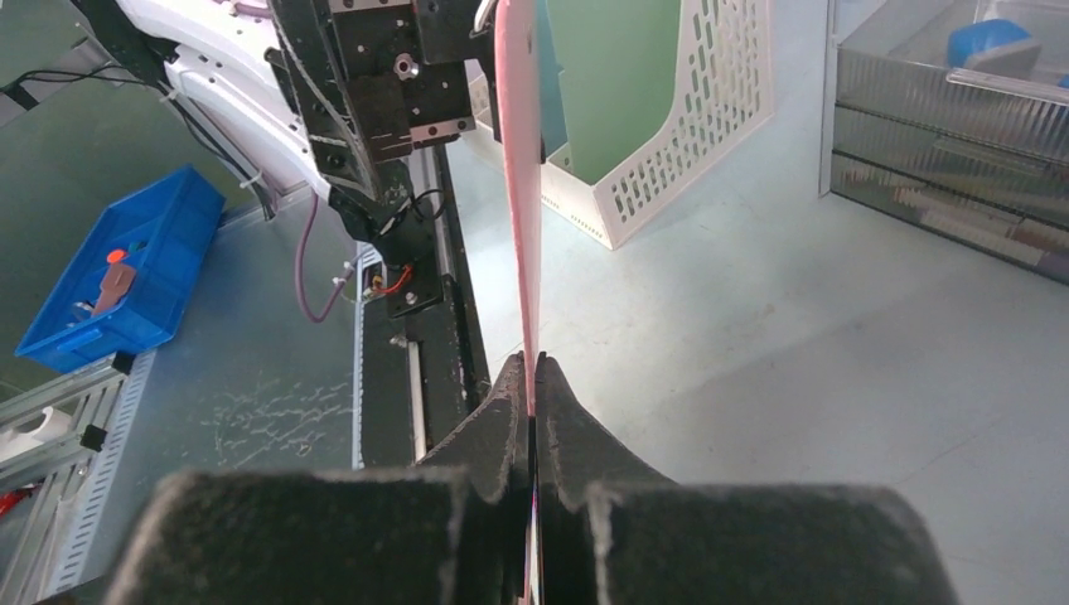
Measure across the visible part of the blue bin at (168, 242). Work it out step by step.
Actual span ≈ 34.9 cm
Edge pixels: (80, 366), (198, 175)
Apparent span = √((198 − 80)² + (366 − 175)²) = 225 px
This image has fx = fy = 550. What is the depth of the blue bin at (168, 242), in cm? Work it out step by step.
Depth = focal length × actual span ÷ apparent span = 550 × 34.9 ÷ 225 = 85.3 cm
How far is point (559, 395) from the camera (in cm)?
11.1
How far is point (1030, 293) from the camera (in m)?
0.41
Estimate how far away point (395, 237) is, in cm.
64.5
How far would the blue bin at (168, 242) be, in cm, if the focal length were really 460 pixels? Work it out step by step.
Depth = focal length × actual span ÷ apparent span = 460 × 34.9 ÷ 225 = 71.4 cm
